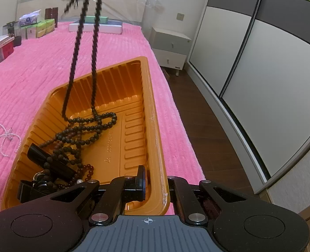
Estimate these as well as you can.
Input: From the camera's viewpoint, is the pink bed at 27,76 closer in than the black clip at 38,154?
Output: no
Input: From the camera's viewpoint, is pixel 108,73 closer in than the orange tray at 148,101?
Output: no
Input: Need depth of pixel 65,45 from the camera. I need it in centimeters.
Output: 61.7 cm
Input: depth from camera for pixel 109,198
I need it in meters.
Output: 0.068 m
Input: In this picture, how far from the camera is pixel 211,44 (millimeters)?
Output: 1496 mm
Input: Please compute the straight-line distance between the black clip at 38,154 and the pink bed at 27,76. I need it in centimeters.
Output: 38.4 cm
